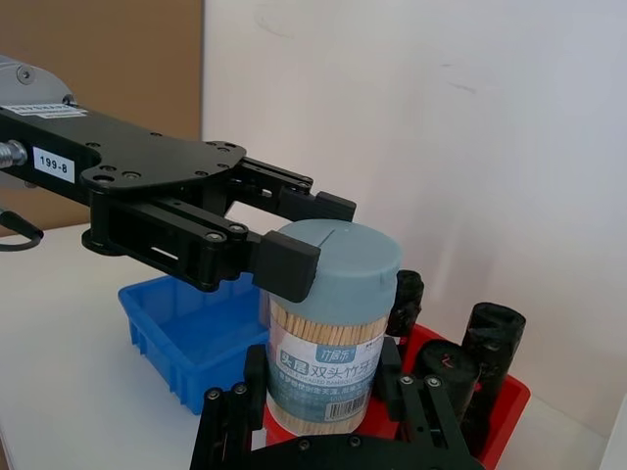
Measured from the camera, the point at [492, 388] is 36.7 cm away.
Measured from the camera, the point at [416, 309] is 40.1 cm away.
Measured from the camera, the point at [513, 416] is 36.9 cm away.
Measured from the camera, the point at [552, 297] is 45.9 cm away.
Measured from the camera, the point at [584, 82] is 39.5 cm away.
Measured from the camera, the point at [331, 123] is 62.9 cm away.
